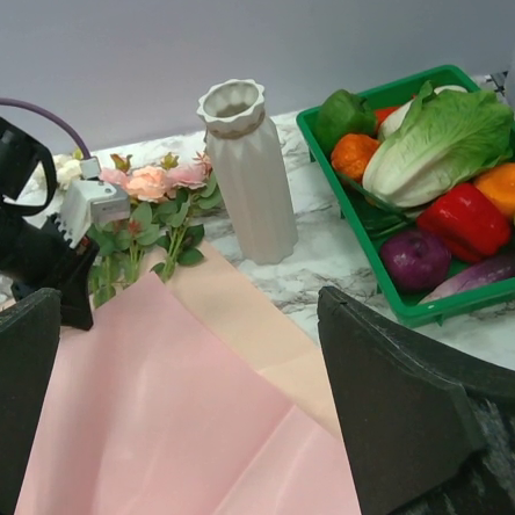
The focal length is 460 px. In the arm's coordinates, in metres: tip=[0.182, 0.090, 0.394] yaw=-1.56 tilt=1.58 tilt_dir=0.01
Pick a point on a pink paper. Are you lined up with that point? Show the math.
Pink paper: pixel (159, 422)
Where the gripper would land if lowered straight down: (306, 512)
Gap right in the picture ≈ -0.153 m
Gap up in the picture ≈ 0.098 m
Picture right, in the arm's axes = (cos(yaw), sin(yaw)) = (cos(-1.56), sin(-1.56)) = (0.011, -1.000)
Picture up, in the arm's axes = (-sin(yaw), cos(yaw)) = (1.000, 0.011)
Move = gap right * picture right + gap up * picture up = -0.153 * (0.011, -1.000) + 0.098 * (1.000, 0.011) = (0.096, 0.154) m
New position = tip + move = (0.182, 0.090) + (0.096, 0.154) = (0.278, 0.244) m
Length of the move = sqrt(0.096^2 + 0.154^2) = 0.181 m
Lined up (within 0.02 m)? 0.181 >= 0.02, so no
